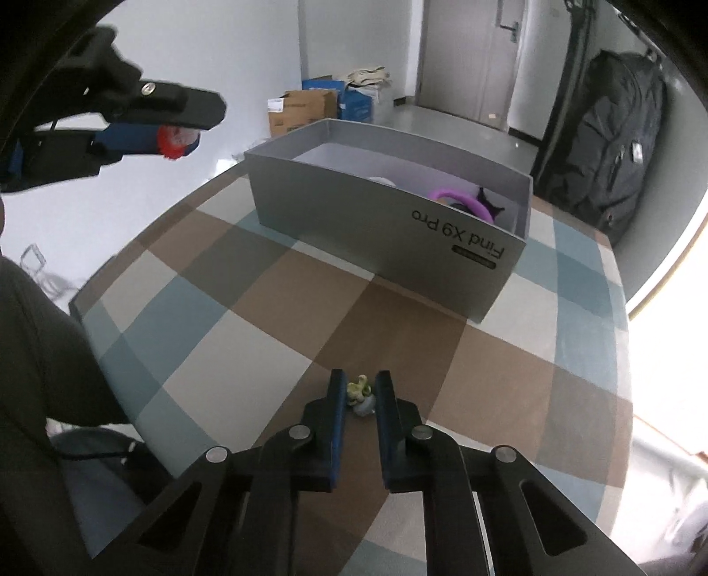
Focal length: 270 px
Could you check if the spot at <263, 309> is closer to the camera than 0.09 meters? Return JSON.
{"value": false}
Could you check if the spot at <437, 414> is closer to the camera than 0.18 meters? Return JSON.
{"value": true}
Could you check if the spot at <484, 112> is closer to the camera than 0.7 meters? Return JSON.
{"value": false}
Could you check if the spot at <275, 250> is closer to the camera than 0.12 meters? Return JSON.
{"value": false}
Could you check if the spot at <345, 258> is closer to the camera than 0.37 meters? Return JSON.
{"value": true}
Could you check if the spot at <212, 275> is closer to the camera than 0.3 meters? Return JSON.
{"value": true}
